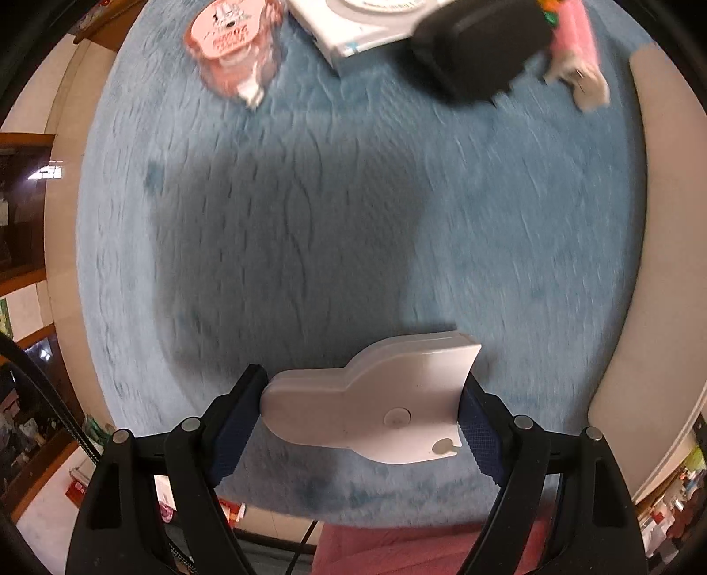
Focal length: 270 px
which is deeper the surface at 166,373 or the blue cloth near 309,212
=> the surface at 166,373
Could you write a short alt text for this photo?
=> A gripper holds a white plastic object above a blue textured surface.
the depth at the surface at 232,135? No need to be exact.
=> 0.09 m
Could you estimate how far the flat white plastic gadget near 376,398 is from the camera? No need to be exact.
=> 0.08 m
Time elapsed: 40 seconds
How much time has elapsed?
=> 40 seconds
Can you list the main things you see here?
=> White plastic object, dark gripper fingers, blue surface, black object, small pink items, white box-like item
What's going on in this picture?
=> Two dark gripper fingers are holding a smooth white object over a blue surface, with a few small items lying at the far side.
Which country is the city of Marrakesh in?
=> Marrakesh is in Morocco.
